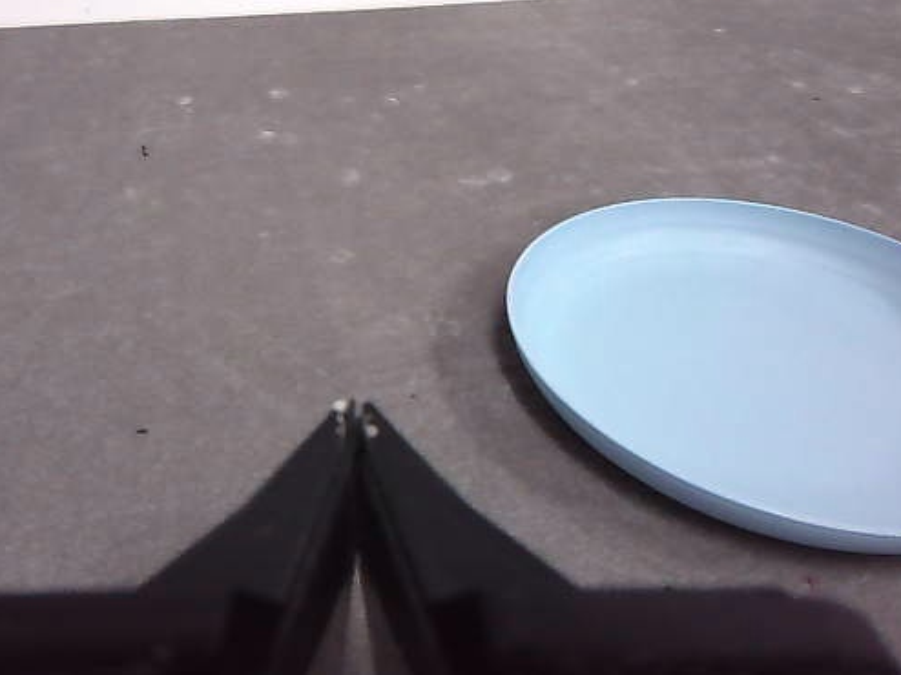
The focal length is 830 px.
Would the gripper still be short of the plate at (732, 345) after advancing 8.4 cm in the direction it points? Return a boolean. true
Would you say the plate at (732, 345) is left or right of the gripper? Reply in plain English. Easy: right.
